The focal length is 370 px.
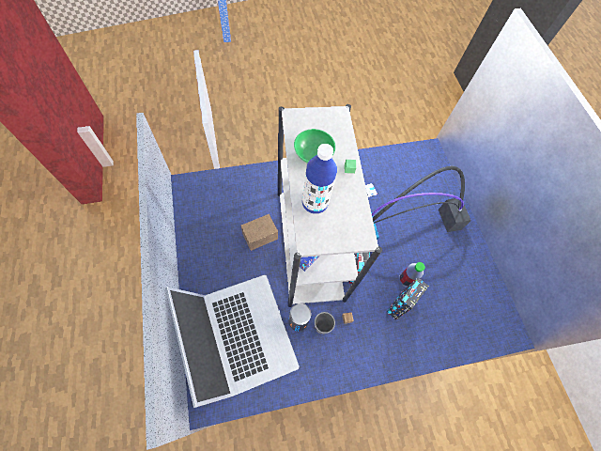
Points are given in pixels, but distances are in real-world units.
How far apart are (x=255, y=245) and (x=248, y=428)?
44.42 inches

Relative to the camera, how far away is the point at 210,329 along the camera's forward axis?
3.861ft

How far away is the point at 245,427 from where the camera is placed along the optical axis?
1.882 m

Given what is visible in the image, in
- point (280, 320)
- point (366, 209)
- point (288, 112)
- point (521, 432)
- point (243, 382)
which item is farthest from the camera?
point (521, 432)

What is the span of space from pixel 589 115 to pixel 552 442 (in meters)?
1.855

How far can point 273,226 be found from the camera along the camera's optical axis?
1.308m

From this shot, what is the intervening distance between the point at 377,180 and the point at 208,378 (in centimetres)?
96.4

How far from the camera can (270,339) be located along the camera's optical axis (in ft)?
3.917

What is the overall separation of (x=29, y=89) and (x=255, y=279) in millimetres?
1457

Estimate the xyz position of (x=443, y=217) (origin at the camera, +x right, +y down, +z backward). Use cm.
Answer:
(55.9, -3.1, -142.7)

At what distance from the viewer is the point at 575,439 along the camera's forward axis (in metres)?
1.954

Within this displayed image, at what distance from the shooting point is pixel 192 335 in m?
1.063

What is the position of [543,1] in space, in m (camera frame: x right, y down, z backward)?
(1.441, -1.330, -2.170)

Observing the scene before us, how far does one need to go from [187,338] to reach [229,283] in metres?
0.284

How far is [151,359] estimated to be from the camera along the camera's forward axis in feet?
2.773

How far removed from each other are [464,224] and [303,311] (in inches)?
27.77

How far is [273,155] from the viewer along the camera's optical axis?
2.632m

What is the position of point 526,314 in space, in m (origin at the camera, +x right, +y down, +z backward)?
(0.779, 0.306, -1.261)

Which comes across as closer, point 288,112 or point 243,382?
point 288,112

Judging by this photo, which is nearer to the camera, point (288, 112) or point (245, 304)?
point (288, 112)

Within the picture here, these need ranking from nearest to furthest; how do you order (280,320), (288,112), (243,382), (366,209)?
(366,209)
(288,112)
(243,382)
(280,320)

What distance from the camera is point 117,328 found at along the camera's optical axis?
6.734ft
